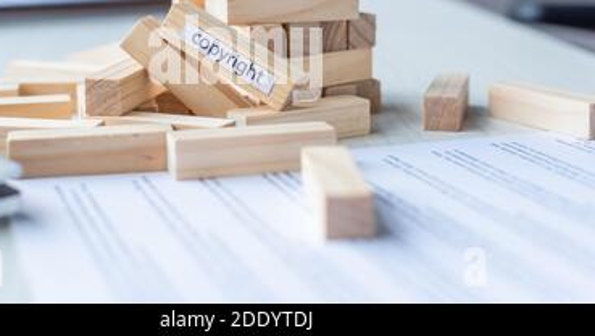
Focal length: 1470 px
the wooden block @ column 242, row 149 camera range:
60 cm
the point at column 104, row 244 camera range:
53 cm
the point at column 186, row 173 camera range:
60 cm
